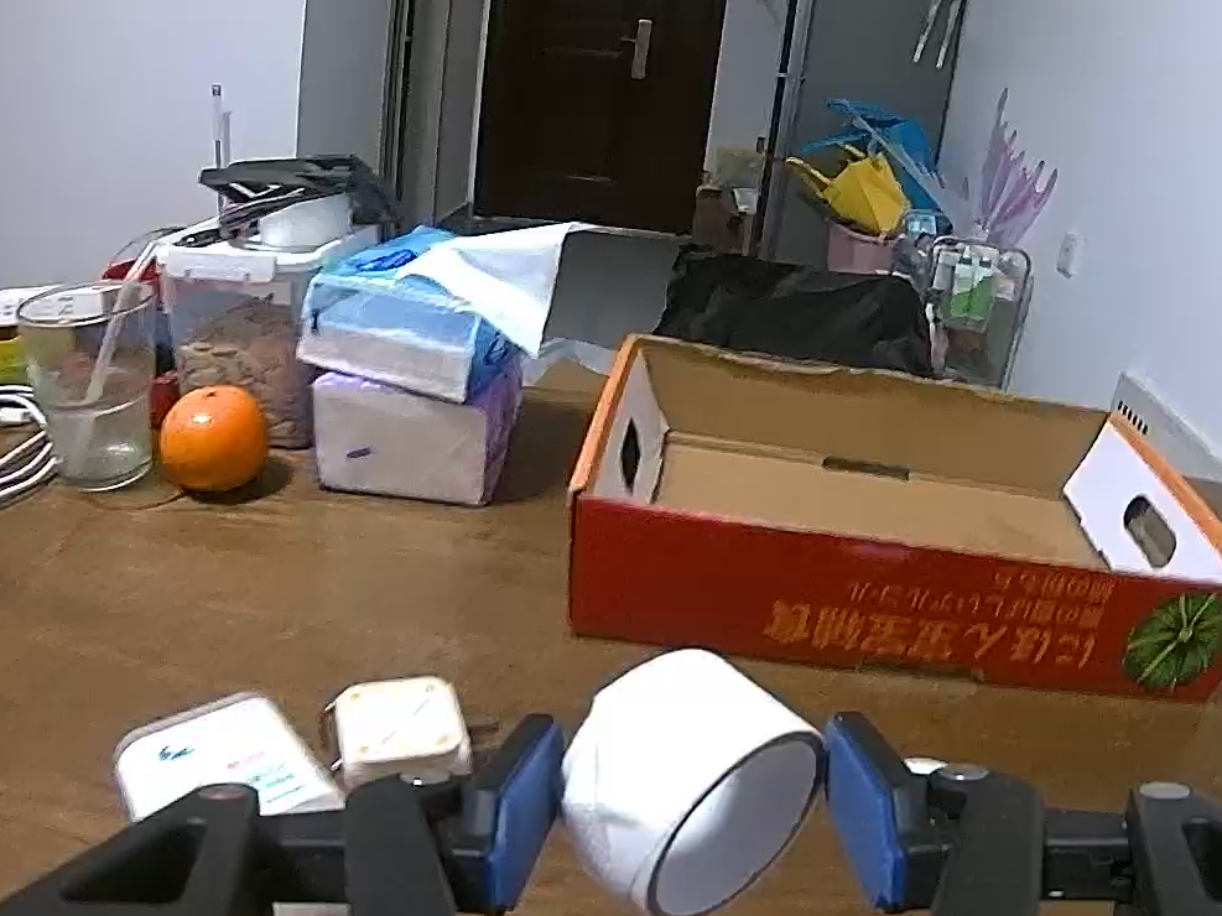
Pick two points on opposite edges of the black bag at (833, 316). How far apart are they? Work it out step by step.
Physical size ≈ 46.5 cm
Edges: (669, 290), (928, 331)
Size in the image = sqrt((928 - 669)^2 + (331 - 290)^2) = 262 px
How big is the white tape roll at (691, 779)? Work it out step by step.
Physical size ≈ 3.9 cm
Edges: (605, 885), (754, 686)
Size in the image = sqrt((754 - 605)^2 + (885 - 686)^2) = 249 px
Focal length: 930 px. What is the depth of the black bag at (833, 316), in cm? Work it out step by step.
Depth = focal length * physical size / size in the image = 930 * 46.5 / 262 = 165.1 cm
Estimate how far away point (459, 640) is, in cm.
39.3
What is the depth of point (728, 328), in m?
1.586
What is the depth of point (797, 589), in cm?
38.7
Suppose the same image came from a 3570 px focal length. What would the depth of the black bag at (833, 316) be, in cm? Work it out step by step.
Depth = focal length * physical size / size in the image = 3570 * 46.5 / 262 = 633.6 cm
